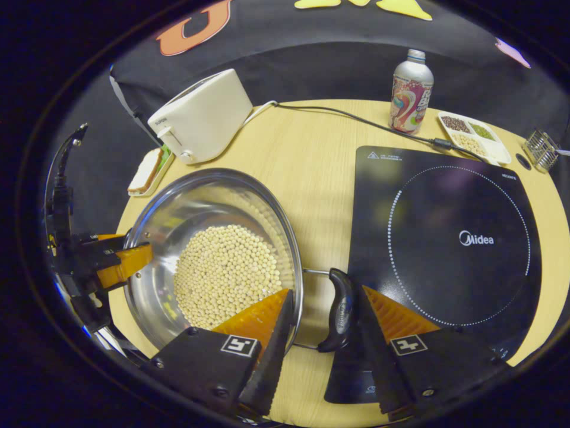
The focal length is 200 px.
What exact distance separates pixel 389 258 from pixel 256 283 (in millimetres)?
145

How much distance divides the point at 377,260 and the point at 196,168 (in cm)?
39.4

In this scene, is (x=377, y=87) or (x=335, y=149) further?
(x=377, y=87)

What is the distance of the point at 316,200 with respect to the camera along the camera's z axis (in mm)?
254

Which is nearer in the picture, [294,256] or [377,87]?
[294,256]

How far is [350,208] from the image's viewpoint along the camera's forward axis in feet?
0.77

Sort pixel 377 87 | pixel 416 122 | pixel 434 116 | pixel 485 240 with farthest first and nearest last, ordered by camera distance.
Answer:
pixel 377 87 → pixel 434 116 → pixel 416 122 → pixel 485 240

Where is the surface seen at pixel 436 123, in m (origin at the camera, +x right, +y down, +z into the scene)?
(0.305, -0.225, 0.270)

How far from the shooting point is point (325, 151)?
299 mm

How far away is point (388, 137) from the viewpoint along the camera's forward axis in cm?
28.3

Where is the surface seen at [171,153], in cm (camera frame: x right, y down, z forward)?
(-30.7, -17.6, 42.0)

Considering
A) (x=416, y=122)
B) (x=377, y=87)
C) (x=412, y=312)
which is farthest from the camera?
(x=377, y=87)

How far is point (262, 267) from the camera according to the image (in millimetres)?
212

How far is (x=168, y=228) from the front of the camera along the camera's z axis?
0.24 meters

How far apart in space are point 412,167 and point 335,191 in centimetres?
10.9

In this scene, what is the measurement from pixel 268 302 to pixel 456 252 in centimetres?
17.6

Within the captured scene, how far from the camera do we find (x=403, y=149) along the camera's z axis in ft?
0.66

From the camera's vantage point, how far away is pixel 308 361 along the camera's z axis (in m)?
0.15

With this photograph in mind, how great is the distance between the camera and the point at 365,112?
0.34m

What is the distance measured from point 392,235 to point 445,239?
5.8 cm

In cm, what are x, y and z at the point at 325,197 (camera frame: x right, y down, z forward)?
(5.3, -2.6, 25.3)

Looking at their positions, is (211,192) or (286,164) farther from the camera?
(286,164)

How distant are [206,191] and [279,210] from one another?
11.5cm
